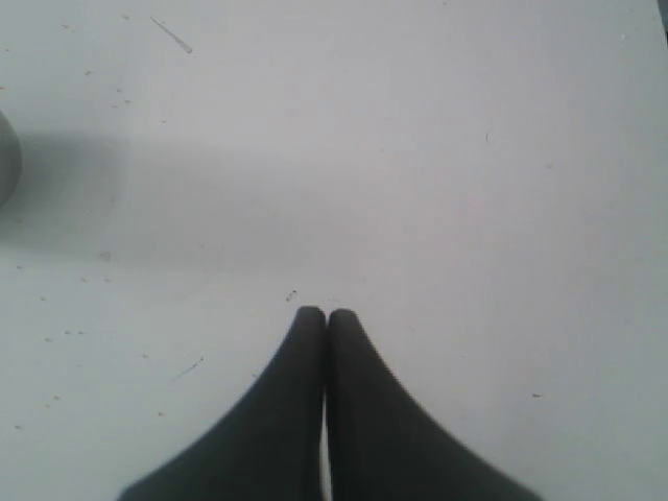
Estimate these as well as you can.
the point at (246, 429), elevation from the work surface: 21.5 centimeters
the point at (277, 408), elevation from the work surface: 21.0 centimeters
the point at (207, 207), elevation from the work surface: 0.0 centimeters
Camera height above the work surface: 29.5 centimeters
